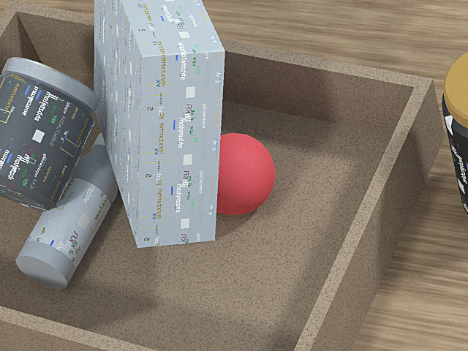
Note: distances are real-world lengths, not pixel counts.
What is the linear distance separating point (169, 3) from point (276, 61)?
0.150 meters

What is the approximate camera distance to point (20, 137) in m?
1.262

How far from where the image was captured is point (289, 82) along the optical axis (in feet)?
4.403

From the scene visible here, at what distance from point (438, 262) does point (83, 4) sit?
0.461 metres

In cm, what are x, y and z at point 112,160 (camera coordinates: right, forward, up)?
(-9.9, 131.7, 1.2)

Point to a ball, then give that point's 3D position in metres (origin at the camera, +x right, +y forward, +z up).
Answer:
[243,174], at (0.007, 1.281, 0.001)

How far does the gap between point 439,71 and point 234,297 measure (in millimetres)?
271

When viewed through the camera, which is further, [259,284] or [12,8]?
[12,8]

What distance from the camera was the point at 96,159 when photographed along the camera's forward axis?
4.414ft

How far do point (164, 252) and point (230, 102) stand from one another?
0.524ft

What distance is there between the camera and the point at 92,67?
1.455 metres

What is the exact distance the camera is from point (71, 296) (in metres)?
1.320

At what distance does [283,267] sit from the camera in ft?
4.226

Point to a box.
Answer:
(161, 114)

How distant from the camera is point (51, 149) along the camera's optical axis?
4.166 feet

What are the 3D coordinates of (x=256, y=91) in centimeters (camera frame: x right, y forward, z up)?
(1.9, 137.4, 7.1)

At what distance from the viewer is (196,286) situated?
1.297 meters

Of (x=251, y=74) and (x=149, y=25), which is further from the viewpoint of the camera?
(x=251, y=74)

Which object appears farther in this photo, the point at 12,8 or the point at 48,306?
the point at 12,8
